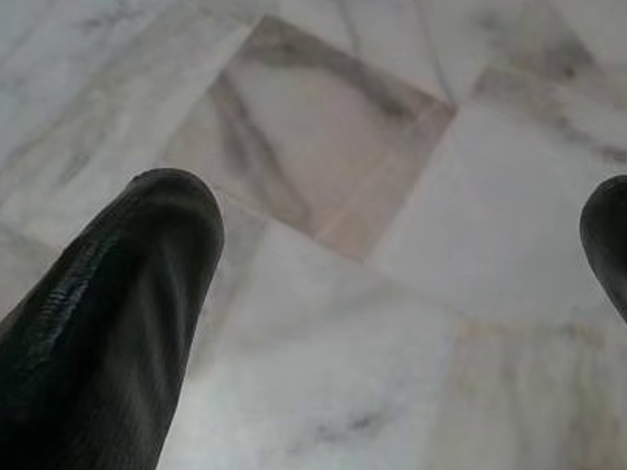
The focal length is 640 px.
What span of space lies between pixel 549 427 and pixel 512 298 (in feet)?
0.443

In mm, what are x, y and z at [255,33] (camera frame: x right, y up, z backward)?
(-76, 270, -837)

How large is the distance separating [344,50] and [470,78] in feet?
0.547

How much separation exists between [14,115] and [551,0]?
2.408ft

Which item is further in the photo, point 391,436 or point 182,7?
point 182,7

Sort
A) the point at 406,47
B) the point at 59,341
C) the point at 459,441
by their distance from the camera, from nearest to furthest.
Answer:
the point at 59,341
the point at 459,441
the point at 406,47

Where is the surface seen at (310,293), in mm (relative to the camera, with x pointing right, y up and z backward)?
(-2, -64, -729)

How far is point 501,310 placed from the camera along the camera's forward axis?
0.681 metres

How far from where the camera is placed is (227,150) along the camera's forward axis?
0.801 meters

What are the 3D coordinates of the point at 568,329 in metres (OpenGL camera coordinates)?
(0.272, -0.100, -0.664)

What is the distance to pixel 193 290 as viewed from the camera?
9.4 centimetres

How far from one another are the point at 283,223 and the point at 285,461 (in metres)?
0.259

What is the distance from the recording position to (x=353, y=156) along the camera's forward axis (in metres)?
0.764

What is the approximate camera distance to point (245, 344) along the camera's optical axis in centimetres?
72.9

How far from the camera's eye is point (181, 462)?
711 millimetres

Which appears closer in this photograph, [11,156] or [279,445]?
[279,445]

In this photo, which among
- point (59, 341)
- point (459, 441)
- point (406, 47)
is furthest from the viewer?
point (406, 47)

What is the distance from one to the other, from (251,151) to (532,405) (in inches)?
17.19

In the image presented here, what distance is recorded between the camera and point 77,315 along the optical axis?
65 millimetres

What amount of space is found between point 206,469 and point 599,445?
1.337 ft

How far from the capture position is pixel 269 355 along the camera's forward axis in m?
0.719

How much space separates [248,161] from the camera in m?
0.791

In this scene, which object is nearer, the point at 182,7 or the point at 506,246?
the point at 506,246
